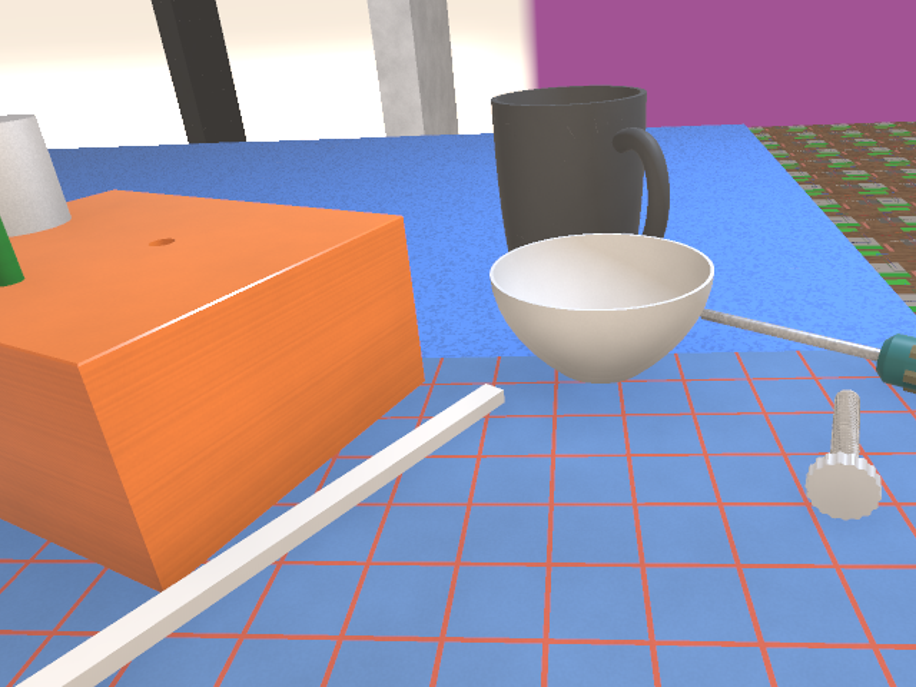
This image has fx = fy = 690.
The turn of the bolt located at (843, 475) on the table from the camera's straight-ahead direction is 31°.
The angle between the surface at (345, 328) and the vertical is 0°.
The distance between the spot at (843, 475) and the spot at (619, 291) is 0.141 meters.
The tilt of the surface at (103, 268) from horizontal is 0°.
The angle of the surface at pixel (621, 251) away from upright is 12°.
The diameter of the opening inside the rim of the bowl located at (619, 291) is 0.084 meters.
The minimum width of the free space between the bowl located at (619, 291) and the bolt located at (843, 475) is 0.054 meters.
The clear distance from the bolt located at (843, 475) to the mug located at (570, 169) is 0.114 meters.
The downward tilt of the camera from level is 26°.
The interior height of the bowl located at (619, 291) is 0.033 meters.
